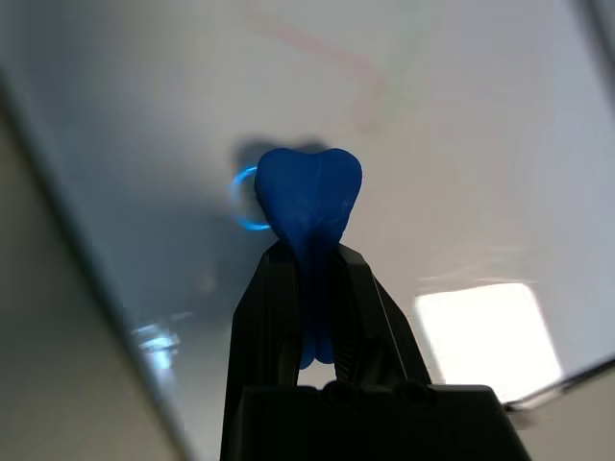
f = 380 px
Need to know how much deeper point [173, 309] is than the eraser at pixel [307, 197].
Approx. 30 mm
Along the camera's viewing axis, how much farther is point [500, 380] than point [292, 325]?
Approx. 117 mm
What distance is point [458, 319] from the camera at?
Approx. 194 mm
What's the depth to point [385, 376]?
Approx. 86 mm
Along the viewing direction, how far away is point [245, 230]?
Approx. 163 mm
Give the depth of point [163, 91] relative to the camera.
Approx. 150 mm
Between point [458, 319] and the eraser at pixel [307, 197], how far is it?
Approx. 116 mm
